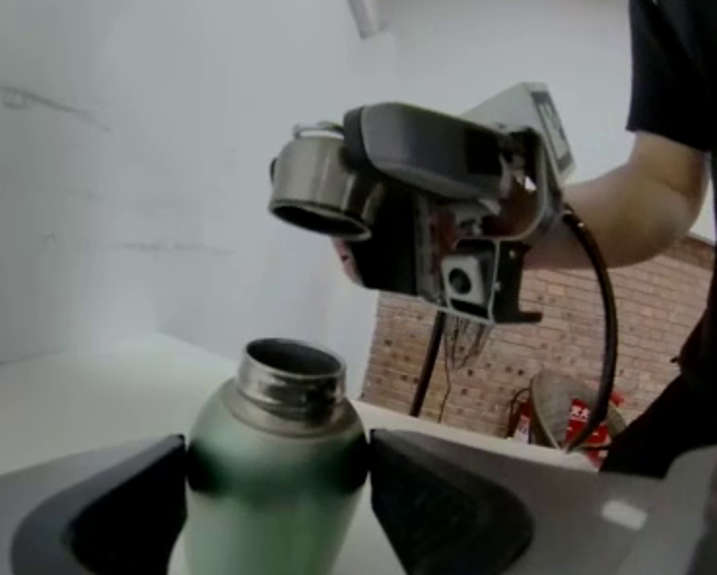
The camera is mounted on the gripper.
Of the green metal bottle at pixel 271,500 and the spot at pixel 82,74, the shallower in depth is the green metal bottle at pixel 271,500.
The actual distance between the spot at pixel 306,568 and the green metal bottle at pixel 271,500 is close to 0.046 meters.
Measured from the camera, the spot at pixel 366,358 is 1.792 meters away.
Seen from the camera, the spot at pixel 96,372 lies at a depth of 0.222 meters.
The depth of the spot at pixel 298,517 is 0.086 meters.
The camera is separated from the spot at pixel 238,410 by 0.088 meters.
